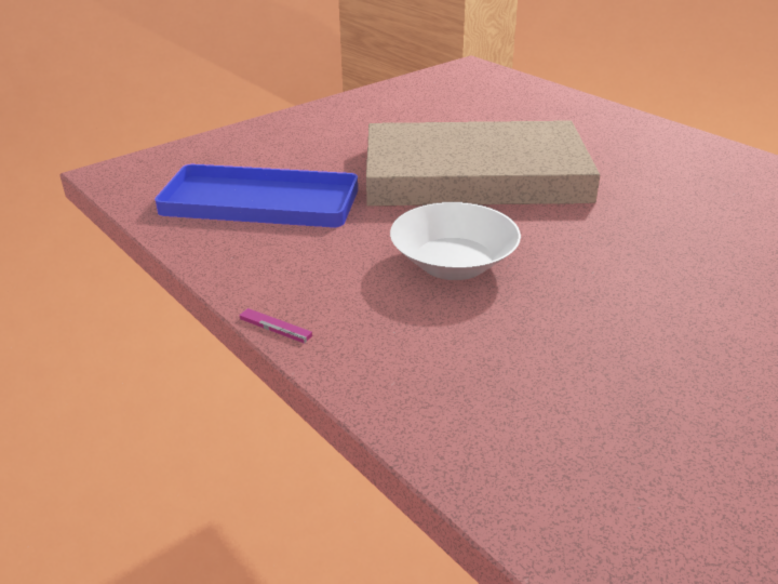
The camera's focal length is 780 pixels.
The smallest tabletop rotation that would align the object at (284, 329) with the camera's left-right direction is 31 deg.
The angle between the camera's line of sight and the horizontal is 34 deg.
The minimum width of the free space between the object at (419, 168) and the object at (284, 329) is 19.4cm.
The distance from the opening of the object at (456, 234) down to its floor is 2.3cm.
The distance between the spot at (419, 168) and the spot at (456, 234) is 9.5cm.
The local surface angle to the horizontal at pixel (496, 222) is 50 deg.
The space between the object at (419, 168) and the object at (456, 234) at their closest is 5.0cm.
